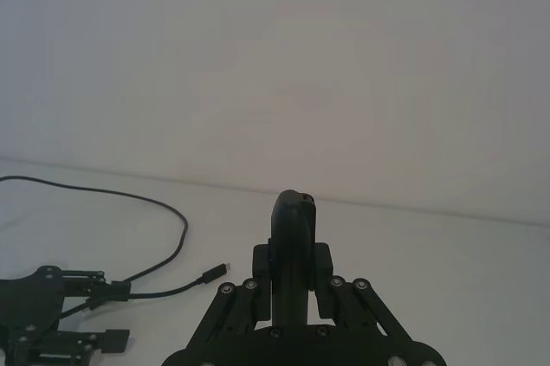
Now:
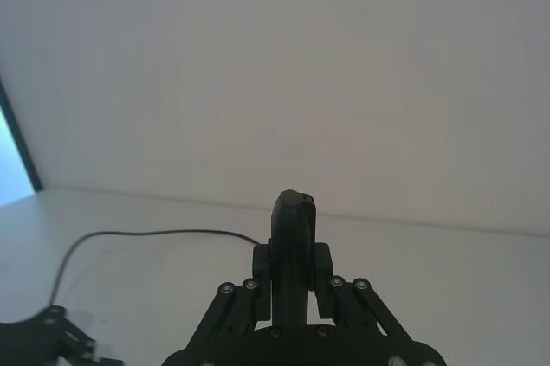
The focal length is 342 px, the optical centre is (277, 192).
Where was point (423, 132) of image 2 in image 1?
[361, 111]
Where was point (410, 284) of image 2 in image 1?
[340, 257]
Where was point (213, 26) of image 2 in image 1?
out of view
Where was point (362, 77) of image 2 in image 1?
[304, 49]
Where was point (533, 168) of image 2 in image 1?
[458, 151]
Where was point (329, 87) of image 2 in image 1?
[271, 57]
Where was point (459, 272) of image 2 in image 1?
[386, 247]
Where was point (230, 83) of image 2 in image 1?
[167, 44]
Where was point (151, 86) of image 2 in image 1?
[75, 41]
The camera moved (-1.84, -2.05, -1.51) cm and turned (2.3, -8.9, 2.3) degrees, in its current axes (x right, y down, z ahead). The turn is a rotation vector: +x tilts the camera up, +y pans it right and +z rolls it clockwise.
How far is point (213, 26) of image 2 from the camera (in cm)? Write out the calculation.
Match in image 1: out of view, so can't triangulate
Estimated depth ≈ 55.6 cm
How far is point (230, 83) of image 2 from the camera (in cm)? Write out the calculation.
Match in image 1: (167, 44)
Lens distortion: small
Corrected for the turn = (167, 44) rotated by (-2.3, 8.9, -2.3) degrees = (219, 68)
Parallax in y = 68 − 83 = -15 px
Pixels from centre = 68 − 192 = -124 px
Depth = (focal length × move down − pixels from centre × move ahead) ÷ parallax = (342 × (-2.05) − (-124) × (-1.51)) ÷ (-15) = (-701.1 − 187.24) ÷ (-15) = -888.34 ÷ (-15) = 59.2 cm
